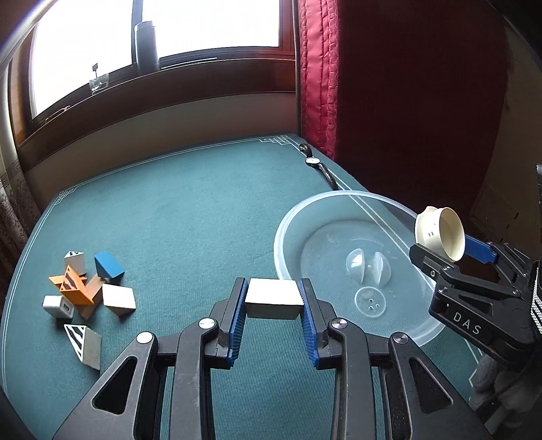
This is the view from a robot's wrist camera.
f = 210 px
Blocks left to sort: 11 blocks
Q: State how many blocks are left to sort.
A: There are 11 blocks left to sort.
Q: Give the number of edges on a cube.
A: Twelve edges
Q: What depth does the camera see the point at [345, 243] at? Tell me briefly.
A: Close to 25.7 centimeters.
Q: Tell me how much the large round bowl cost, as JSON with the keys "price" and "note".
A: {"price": null, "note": "The bowl's price can't be told from the photo."}
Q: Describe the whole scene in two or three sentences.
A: Black robot arms reach over a tabletop, with a pale block held in the middle and a small cup near the arm on the right. A large round bowl sits on the right side of the table, and a group of small blocks lies on the left. Behind the table are a bright window and a dark wall with a curtain.
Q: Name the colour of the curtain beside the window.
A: The curtain is red.
Q: How long would a straight line from the point @ [312, 161] to the green cloth @ [186, 210] be? Tell me briefly.
A: approx 27.0 centimeters
